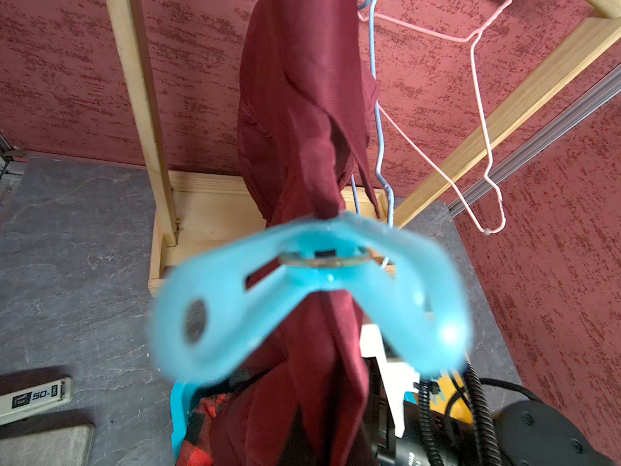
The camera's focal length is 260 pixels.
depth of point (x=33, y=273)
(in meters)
0.45
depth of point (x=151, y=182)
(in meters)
0.38
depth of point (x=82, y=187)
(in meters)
0.54
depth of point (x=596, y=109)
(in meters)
0.58
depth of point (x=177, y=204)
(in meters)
0.58
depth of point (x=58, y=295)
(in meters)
0.45
